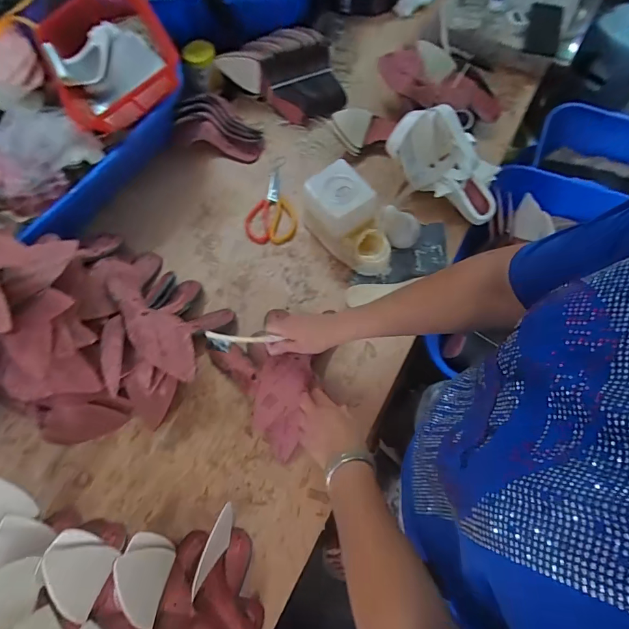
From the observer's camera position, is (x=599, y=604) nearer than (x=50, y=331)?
Yes

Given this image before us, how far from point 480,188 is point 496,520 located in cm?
73.0

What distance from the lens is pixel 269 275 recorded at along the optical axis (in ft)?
2.671

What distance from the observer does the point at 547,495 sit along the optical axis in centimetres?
20.0

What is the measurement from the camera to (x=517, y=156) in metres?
1.424

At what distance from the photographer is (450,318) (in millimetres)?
467

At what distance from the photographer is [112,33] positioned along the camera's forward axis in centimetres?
76.3

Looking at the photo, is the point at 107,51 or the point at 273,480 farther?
the point at 107,51

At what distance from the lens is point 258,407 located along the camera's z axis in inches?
25.27

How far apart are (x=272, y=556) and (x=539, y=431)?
0.531 meters

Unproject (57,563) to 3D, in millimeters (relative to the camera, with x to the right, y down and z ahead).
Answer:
(-326, 316, 498)

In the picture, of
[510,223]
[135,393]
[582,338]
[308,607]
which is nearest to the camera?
[582,338]

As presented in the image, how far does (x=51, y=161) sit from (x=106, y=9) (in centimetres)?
35.6

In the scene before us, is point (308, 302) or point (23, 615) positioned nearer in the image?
point (23, 615)

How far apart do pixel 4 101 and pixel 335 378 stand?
89.6 cm

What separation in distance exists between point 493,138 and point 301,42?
0.499 m

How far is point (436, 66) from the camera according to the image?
0.826m

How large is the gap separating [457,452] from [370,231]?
549 millimetres

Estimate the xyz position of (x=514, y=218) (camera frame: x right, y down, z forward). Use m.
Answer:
(0.515, -0.247, 1.014)

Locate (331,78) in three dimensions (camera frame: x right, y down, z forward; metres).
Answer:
(0.042, -0.568, 0.946)

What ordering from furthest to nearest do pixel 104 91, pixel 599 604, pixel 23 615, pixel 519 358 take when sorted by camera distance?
pixel 104 91 → pixel 23 615 → pixel 519 358 → pixel 599 604

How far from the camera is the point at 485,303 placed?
43.6 centimetres

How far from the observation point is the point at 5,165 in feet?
2.314
